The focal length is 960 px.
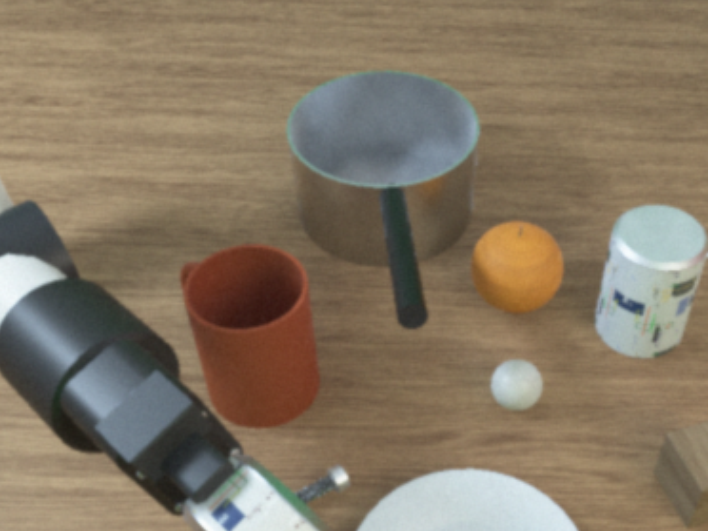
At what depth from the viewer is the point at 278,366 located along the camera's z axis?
2.299ft

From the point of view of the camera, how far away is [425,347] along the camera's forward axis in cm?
79.6

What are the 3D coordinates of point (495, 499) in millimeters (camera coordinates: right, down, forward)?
(101, 168, 674)

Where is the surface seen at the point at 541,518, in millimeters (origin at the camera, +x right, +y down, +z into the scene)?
(132, 179, 659)

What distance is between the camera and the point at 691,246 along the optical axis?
710 millimetres

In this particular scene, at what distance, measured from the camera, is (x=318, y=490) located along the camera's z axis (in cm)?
68.8

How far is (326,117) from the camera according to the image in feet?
3.042

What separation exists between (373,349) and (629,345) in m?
0.210

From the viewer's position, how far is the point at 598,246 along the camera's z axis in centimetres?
87.3

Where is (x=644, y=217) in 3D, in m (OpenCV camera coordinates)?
(0.226, -0.038, 0.735)

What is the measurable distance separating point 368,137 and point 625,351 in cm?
34.6

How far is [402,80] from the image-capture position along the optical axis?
92.0 cm

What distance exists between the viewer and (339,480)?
2.259 ft

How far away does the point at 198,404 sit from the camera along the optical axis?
0.425 m
